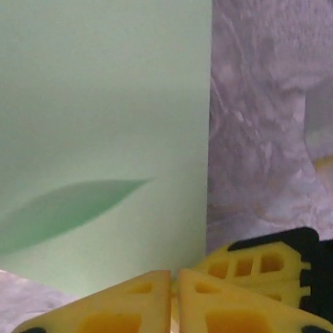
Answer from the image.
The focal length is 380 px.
(1) From the wrist camera, does the paper near column 68, row 63 show up left or right of the gripper?
Solution: Left
(2) how far ahead of the gripper tips is the paper near column 68, row 63 along its axis
A rough figure will do. Don't use digits.
Solution: Five centimetres
(3) Report the paper near column 68, row 63's offset above or below the gripper's aim line in the end effector's frame. A rough figure will do. Don't use digits.
Solution: Up five centimetres
